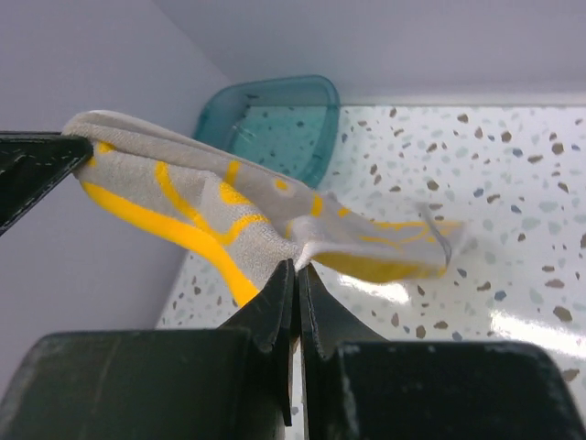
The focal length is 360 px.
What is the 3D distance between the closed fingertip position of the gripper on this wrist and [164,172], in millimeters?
117

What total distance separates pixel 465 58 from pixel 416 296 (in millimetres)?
379

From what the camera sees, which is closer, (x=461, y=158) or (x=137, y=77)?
(x=461, y=158)

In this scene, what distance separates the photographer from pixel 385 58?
2.040 ft

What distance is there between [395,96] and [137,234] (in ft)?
1.982

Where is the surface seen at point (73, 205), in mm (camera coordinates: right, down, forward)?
(-425, -37, 670)

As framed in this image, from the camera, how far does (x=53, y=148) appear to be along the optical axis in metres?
0.221

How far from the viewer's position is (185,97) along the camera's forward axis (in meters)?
0.812

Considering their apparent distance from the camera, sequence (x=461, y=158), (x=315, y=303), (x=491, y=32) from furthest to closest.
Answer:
(x=461, y=158) > (x=491, y=32) > (x=315, y=303)

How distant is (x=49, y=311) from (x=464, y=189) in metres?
0.768

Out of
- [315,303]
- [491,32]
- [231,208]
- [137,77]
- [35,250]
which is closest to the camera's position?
[315,303]

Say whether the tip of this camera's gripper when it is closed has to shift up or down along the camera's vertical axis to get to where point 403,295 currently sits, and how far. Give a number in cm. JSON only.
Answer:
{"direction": "down", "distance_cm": 9.0}

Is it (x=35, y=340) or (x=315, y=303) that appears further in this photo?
(x=35, y=340)

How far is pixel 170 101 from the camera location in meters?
0.787

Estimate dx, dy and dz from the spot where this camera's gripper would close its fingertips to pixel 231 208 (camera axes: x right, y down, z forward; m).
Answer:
(-0.033, -0.026, 0.031)

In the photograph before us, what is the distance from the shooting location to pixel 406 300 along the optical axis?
55.0 centimetres

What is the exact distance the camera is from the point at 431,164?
60.2 centimetres

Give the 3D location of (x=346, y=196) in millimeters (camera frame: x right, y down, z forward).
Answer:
(85, -53, 666)

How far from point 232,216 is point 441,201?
47.3 cm

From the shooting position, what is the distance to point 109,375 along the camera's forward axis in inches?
1.23

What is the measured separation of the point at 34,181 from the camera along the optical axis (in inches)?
8.65

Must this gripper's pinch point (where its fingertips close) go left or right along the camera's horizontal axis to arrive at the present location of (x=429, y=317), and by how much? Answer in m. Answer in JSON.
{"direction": "right", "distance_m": 0.191}

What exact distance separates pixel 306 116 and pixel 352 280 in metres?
0.381

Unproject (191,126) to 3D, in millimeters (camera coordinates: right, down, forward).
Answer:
(-253, -232, 839)

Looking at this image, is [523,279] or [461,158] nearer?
[523,279]

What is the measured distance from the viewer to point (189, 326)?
0.753 m

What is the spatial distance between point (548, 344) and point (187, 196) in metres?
0.471
